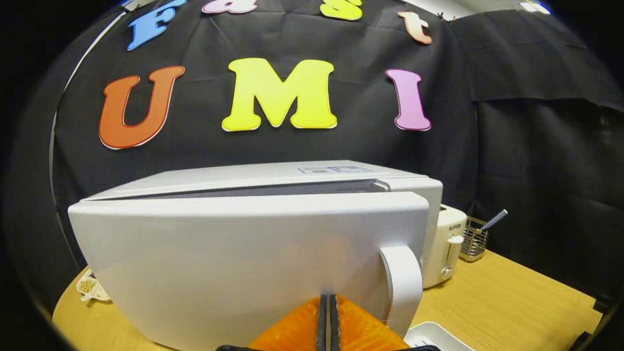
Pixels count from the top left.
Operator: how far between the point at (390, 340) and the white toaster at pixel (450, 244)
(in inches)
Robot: 11.2 inches
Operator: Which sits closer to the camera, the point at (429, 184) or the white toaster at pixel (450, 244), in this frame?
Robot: the point at (429, 184)
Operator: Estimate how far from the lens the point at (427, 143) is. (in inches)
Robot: 27.9 inches
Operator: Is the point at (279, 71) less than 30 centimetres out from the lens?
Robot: no
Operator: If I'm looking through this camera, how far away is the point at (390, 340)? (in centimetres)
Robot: 6.6 centimetres
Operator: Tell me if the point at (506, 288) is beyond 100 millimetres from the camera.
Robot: yes
